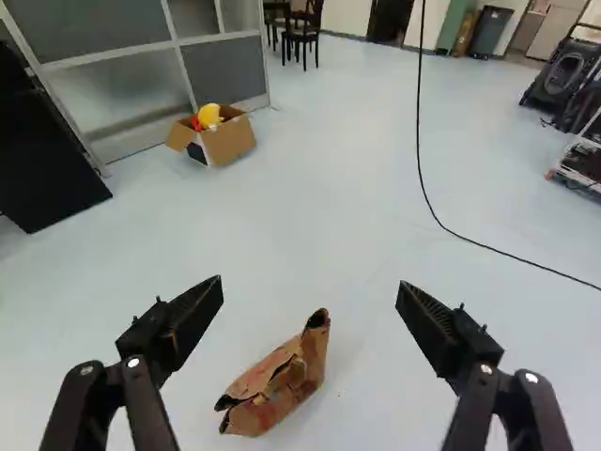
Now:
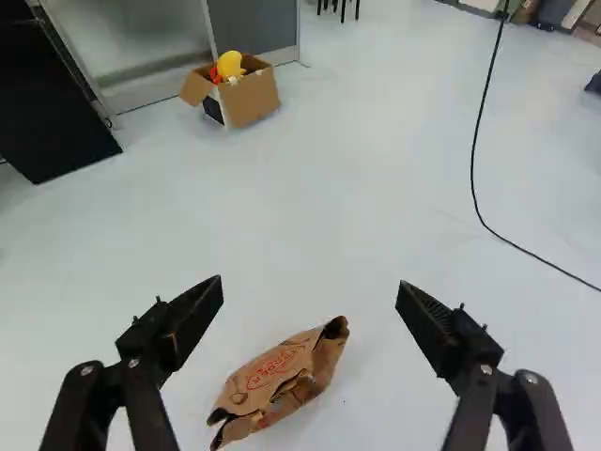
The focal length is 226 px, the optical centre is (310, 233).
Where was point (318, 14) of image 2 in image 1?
[283, 65]
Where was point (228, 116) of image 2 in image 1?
[211, 157]
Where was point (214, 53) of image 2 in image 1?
[194, 104]
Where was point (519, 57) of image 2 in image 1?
[460, 85]
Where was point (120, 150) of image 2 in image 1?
[111, 195]
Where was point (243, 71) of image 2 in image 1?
[222, 119]
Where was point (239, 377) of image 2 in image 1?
[239, 382]
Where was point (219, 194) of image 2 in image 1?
[207, 225]
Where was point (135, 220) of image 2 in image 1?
[130, 256]
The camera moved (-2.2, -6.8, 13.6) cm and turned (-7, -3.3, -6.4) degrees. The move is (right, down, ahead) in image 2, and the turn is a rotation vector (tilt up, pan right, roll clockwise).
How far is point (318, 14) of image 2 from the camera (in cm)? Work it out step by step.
In image 1: (283, 65)
Lens distortion: small
Corrected for the turn = (283, 65) rotated by (7, 3.3, 6.4) degrees = (316, 17)
Parallax in y = 17 − 14 = 3 px, too small to triangulate
Depth ≈ 381.0 cm
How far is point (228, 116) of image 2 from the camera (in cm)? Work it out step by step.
In image 1: (211, 157)
Lens distortion: small
Corrected for the turn = (211, 157) rotated by (7, 3.3, 6.4) degrees = (232, 117)
Parallax in x = 232 − 228 = 4 px, too small to triangulate
Depth ≈ 155.0 cm
